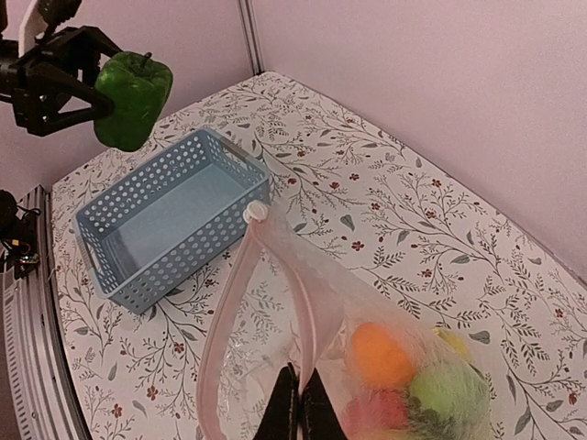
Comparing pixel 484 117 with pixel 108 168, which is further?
pixel 108 168

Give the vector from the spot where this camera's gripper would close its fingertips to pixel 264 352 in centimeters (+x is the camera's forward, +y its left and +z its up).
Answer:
(26.4, 3.8, -11.2)

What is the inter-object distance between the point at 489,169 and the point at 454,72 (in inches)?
6.59

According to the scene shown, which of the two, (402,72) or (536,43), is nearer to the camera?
(536,43)

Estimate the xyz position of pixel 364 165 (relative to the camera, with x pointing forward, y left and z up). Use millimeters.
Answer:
(549, -125, 94)

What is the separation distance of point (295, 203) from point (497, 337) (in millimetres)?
365

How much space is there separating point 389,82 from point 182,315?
1.739 ft

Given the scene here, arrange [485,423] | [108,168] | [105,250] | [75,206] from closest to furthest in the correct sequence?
[485,423], [105,250], [75,206], [108,168]

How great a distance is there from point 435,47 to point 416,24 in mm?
48

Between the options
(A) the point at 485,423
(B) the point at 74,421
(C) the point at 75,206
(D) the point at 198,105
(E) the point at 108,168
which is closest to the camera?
(A) the point at 485,423

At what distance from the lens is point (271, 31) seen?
0.74m

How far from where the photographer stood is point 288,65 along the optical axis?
773 millimetres

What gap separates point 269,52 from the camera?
0.81 meters

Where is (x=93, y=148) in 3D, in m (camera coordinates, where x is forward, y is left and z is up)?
(0.730, 0.561, 0.192)

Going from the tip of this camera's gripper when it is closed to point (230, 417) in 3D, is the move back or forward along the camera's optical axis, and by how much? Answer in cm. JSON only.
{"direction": "forward", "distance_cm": 21.8}

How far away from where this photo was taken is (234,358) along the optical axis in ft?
1.17

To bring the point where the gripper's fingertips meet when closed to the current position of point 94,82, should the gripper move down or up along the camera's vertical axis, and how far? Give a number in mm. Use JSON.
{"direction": "up", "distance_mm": 192}

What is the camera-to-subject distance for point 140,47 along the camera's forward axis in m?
0.65

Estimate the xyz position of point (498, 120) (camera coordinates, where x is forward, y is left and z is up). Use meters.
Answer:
(0.384, -0.305, 0.146)

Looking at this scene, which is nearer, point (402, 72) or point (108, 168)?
point (402, 72)

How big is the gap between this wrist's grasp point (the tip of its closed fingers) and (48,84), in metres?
0.26

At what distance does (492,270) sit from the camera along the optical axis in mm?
386

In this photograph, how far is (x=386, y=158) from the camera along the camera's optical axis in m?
0.56

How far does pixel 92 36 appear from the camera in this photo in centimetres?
22.1

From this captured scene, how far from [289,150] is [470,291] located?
1.336 feet

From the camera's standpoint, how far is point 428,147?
539 millimetres

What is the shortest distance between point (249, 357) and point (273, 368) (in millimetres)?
34
